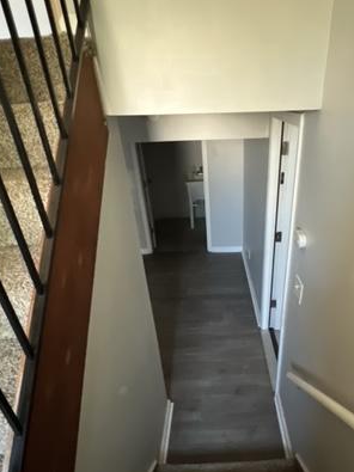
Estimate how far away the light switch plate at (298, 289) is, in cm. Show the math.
Endpoints: (298, 274), (299, 305)
Actual size ~ 18.5 cm
Apparent size = sqrt((299 - 298)**2 + (305 - 274)**2) = 31 px
Focal length ~ 350 px
Distance = focal length * actual size / apparent size = 350 * 18.5 / 31 = 208.9 cm
